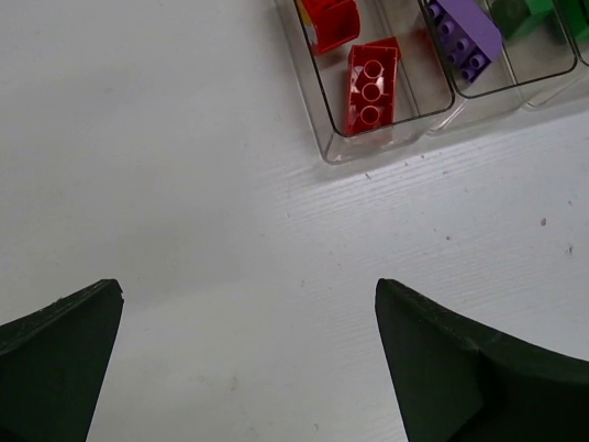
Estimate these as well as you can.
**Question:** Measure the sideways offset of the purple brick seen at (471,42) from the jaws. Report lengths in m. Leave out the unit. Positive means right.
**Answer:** 0.151

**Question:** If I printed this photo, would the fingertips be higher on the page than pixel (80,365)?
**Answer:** yes

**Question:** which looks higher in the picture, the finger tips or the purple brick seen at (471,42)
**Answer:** the purple brick seen at (471,42)

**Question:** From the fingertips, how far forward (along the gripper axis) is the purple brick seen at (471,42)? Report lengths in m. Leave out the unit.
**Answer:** 0.207

